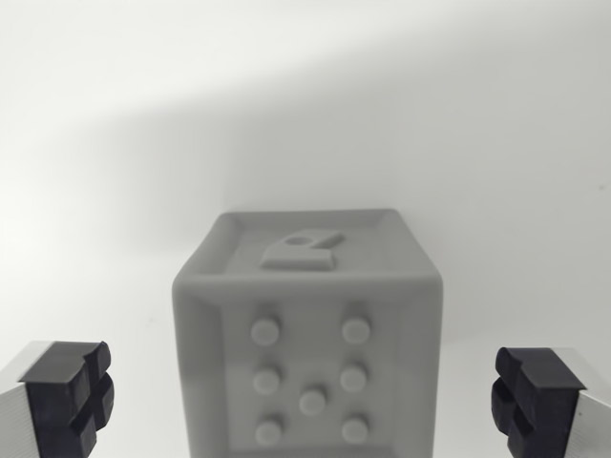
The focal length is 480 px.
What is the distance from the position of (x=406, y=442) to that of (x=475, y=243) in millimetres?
66

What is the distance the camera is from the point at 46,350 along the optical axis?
0.330 feet

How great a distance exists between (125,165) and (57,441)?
3.13 inches

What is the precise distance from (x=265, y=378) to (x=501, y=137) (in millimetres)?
95

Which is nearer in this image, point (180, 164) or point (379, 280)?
point (379, 280)

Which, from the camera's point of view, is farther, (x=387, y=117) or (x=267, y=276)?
(x=387, y=117)

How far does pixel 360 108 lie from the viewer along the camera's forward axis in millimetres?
139

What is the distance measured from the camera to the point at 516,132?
0.141 meters

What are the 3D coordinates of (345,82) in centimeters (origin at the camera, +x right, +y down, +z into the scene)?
(0.9, -4.2, 13.7)

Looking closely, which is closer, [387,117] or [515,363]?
[515,363]

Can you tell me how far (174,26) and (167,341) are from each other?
0.097 m

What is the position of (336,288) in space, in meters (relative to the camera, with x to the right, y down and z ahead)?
(0.005, 0.012, 0.102)

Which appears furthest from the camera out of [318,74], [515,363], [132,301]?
[132,301]

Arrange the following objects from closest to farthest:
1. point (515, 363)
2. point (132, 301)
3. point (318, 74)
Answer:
1. point (515, 363)
2. point (318, 74)
3. point (132, 301)

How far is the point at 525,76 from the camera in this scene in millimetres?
137

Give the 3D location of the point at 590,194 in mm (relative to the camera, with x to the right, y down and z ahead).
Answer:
(83, -11, 146)

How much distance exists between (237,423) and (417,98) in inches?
3.87

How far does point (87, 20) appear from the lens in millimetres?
133

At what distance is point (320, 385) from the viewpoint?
0.359ft

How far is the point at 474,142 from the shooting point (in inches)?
5.58

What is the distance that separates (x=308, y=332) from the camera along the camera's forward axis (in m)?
0.105

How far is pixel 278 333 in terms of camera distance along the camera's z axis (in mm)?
104

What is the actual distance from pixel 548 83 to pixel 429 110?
0.034 meters
